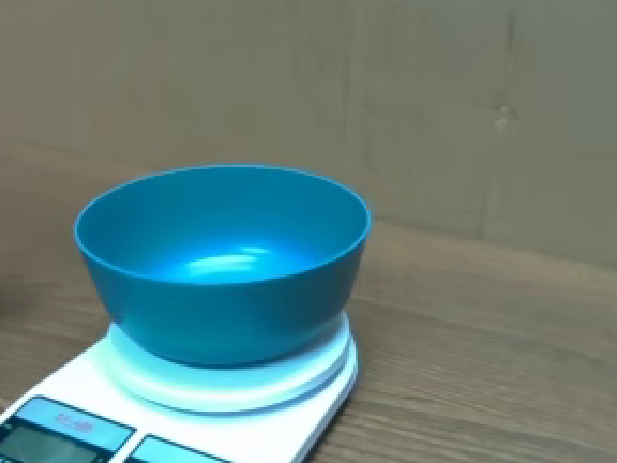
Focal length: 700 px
how far away is the white scale from the camera in this shot
=> 34.2cm
With the gripper opened to 20cm, will the bright blue bowl fit between the fingers?
=> Yes
Estimate depth: the bright blue bowl.
=> 47.7cm
